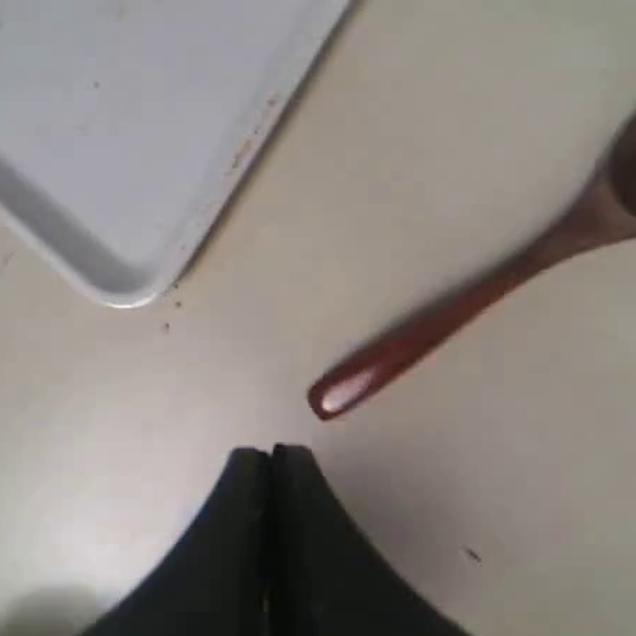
sideways offset of the white rectangular tray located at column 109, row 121 from fingertips: 6.5cm to the left.
Camera frame vertical offset sign from the tool axis for the white rectangular tray: Up.
camera-to-white rectangular tray distance: 28.6cm.
